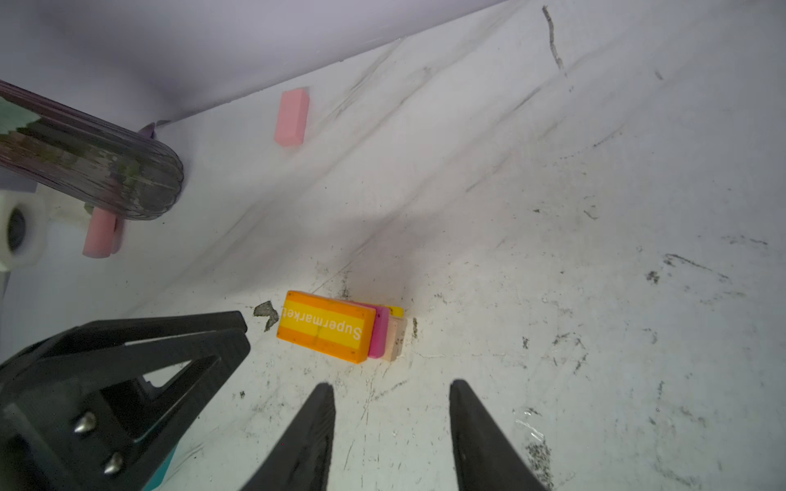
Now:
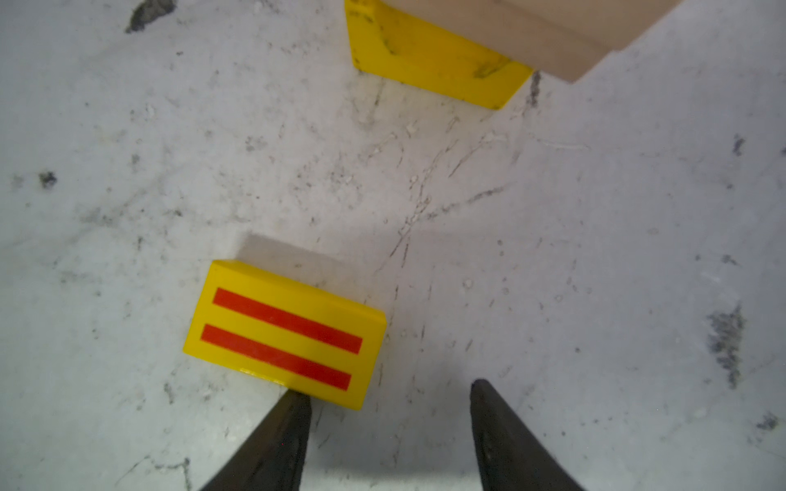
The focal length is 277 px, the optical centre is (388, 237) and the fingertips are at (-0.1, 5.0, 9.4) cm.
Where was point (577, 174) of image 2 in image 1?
[440, 369]
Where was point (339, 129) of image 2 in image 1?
[336, 361]
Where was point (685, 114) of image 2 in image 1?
[492, 330]
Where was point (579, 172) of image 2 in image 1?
[441, 368]
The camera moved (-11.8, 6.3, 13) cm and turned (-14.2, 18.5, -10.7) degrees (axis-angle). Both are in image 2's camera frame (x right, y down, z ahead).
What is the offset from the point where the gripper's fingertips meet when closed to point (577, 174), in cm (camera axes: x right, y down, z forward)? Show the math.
In image 1: (440, 369)
Lens distortion: small
With the camera's turn undone = (440, 369) rotated by (14.2, -18.5, 10.7) degrees = (332, 291)
Parallax in x = 332 - 577 = -245 px
Pixels from centre = 332 - 388 = -56 px
Depth = (focal length * move right - pixels from centre * move ahead) / parallax = (277 * (-11.8) - (-56) * 13) / (-245) = (-3268.6 - (-728)) / (-245) = -2540.6 / (-245) = 10.4 cm
Right of the camera ≈ 7.1 cm
Down from the camera ≈ -2.2 cm
Offset = (right, down, depth) - fingertips = (7.1, -2.2, 10.4) - (-0.1, 5.0, 9.4) = (7.2, -7.2, 1.0) cm
Between the fingers? no
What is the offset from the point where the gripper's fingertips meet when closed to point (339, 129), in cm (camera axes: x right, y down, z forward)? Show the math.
In image 1: (336, 361)
Lens distortion: small, but non-square pixels can throw off triangulation
Depth by eye ≈ 10.3 cm
Right of the camera ≈ -1.8 cm
Down from the camera ≈ -3.8 cm
Offset = (right, down, depth) - fingertips = (-1.8, -3.8, 10.3) - (-0.1, 5.0, 9.4) = (-1.7, -8.8, 0.9) cm
Between the fingers? no
